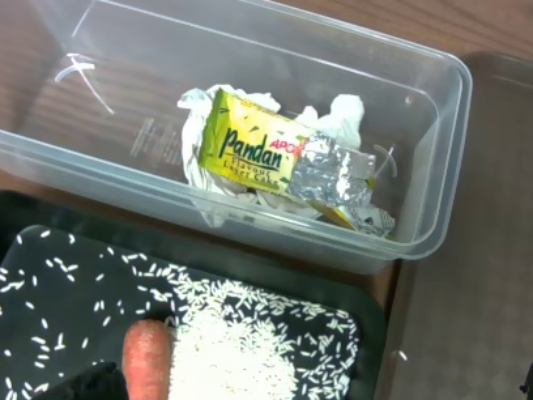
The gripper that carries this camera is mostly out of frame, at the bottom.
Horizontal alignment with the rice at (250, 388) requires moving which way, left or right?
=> Left, judging by the image.
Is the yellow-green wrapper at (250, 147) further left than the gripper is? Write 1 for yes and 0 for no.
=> 1
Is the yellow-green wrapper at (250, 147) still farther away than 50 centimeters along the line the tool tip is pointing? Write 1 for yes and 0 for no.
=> 0
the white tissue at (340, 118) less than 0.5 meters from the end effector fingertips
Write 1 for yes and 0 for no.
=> 1
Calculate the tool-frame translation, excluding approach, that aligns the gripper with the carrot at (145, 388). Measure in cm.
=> Move the gripper 10.5 centimeters to the left and 11.9 centimeters down.
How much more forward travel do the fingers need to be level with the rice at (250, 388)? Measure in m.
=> 0.130 meters from the fingertips.
